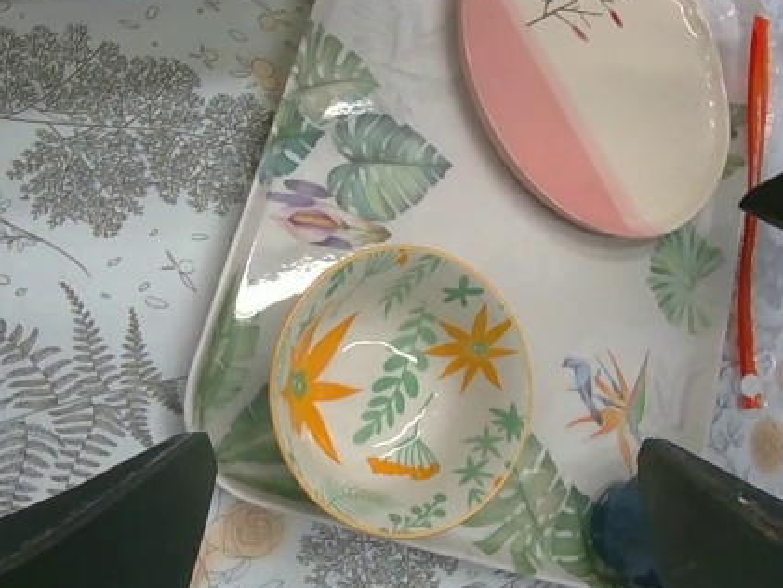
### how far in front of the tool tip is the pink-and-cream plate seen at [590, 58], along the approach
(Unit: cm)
33.6 cm

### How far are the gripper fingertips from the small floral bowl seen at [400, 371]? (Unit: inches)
7.9 in

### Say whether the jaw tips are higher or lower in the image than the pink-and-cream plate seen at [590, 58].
lower

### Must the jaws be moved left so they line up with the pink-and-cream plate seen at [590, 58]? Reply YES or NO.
NO

